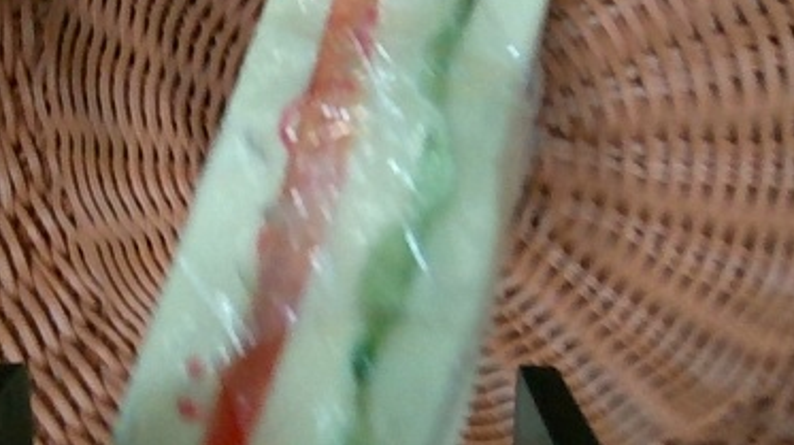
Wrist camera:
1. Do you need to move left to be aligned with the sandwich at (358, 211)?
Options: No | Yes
No
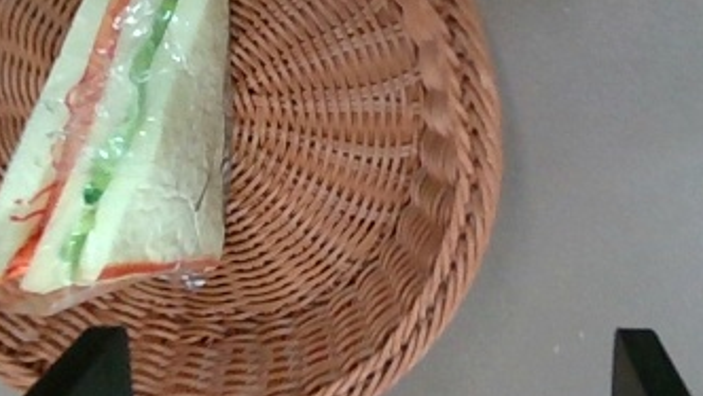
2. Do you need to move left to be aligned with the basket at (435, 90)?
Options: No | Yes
No
